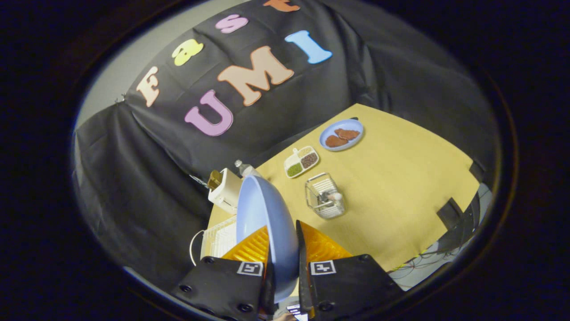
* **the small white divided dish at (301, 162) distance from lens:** 63.3 cm
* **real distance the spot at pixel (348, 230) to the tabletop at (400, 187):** 19.9 cm
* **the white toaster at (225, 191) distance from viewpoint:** 55.9 cm
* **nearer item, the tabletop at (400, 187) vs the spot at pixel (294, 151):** The tabletop at (400, 187)
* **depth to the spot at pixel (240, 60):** 56.3 cm
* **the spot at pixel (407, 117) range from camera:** 70.7 cm
